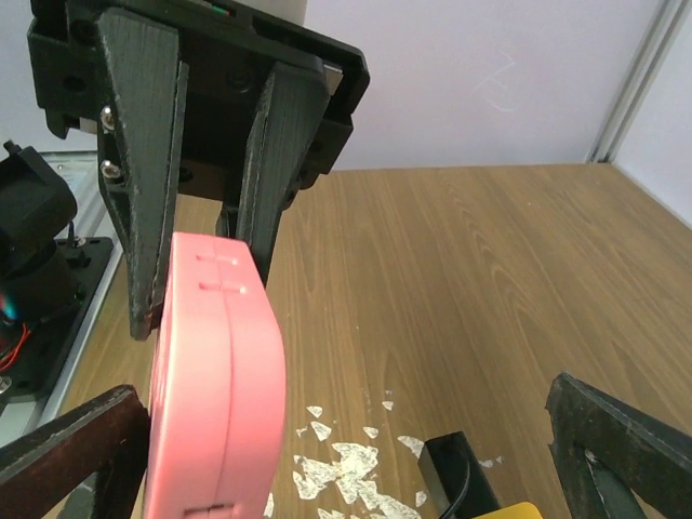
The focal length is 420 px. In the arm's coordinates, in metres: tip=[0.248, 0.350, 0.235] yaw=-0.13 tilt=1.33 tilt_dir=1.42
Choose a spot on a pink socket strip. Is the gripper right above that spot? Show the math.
Pink socket strip: at (217, 404)
Spot straight below the gripper: below the image
Gap right in the image ~ -0.020 m
Gap up in the image ~ -0.021 m, ignoring height (the point only appears above the landing spot because of the viewpoint)
Image right, in the arm's axes = (cos(yaw), sin(yaw)) = (cos(-0.13), sin(-0.13)) = (0.992, -0.130)
Image up, in the arm's axes = (-sin(yaw), cos(yaw)) = (0.130, 0.992)
Move = gap right * image right + gap up * image up = -0.020 * (0.992, -0.130) + (-0.021) * (0.130, 0.992) = (-0.023, -0.018) m
New position = tip + move = (0.248, 0.350) + (-0.023, -0.018) = (0.225, 0.332) m
Length of the move = sqrt((-0.023)**2 + (-0.018)**2) = 0.029 m
Lined up (within 0.02 m)? 0.029 >= 0.02, so no
